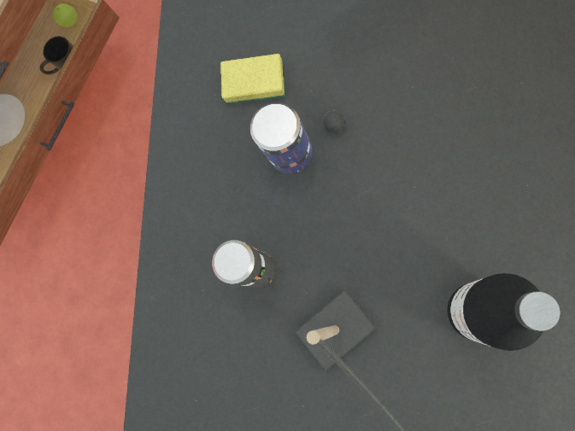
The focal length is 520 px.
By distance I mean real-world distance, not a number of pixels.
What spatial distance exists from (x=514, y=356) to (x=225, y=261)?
0.40 metres

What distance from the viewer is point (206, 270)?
779 millimetres

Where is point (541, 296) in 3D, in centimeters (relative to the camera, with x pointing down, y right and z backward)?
(6.4, 20.1, -41.0)

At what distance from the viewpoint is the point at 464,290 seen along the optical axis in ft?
1.97

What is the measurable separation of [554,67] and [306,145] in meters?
0.38

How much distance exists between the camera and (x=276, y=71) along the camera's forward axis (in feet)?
2.58

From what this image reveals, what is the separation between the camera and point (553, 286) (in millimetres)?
687

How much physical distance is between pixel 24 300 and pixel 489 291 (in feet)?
4.88

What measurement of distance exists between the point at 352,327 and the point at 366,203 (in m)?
0.18

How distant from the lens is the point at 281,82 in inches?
30.90

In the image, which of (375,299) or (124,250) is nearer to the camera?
(375,299)

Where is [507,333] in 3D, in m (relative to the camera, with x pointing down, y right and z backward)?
(0.109, 0.204, -0.481)

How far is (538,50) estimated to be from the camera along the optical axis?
74.7cm

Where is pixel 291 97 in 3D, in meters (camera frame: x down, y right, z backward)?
(-0.182, 0.007, -0.804)

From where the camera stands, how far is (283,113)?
67.1cm

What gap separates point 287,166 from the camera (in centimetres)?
74.2

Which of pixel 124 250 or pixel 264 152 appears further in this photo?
pixel 124 250

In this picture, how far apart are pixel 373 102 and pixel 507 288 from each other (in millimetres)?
384

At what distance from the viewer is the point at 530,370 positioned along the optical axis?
0.67 metres

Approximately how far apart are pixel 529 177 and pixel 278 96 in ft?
1.26
